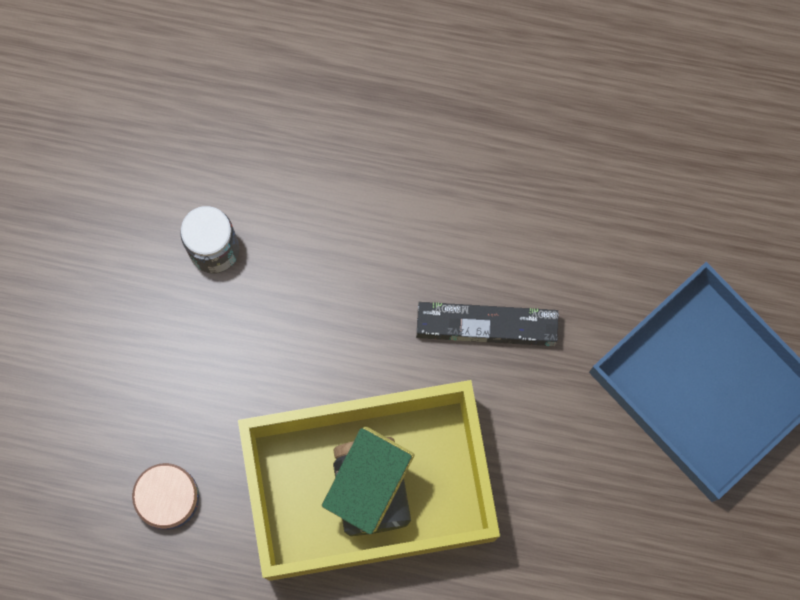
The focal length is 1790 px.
Question: Point 646,185 is how far from the camera (m)?
Answer: 2.44

Question: Tell me how far into the scene point 465,53 sits, measured from the camera. Measure in m.
Answer: 2.48

Question: If I'm looking through this camera, how far away is the bin at 706,382 (m)?
Answer: 2.39

Question: Tell me the distance from the viewpoint to the jar at 209,239. Measure in m.
Answer: 2.30

Question: how far is the jar at 209,239 from the bin at 706,382 in real life
Measure in m.
Answer: 0.69

Question: From the camera, how far is the sponge at 368,480 (m)?
Answer: 2.24

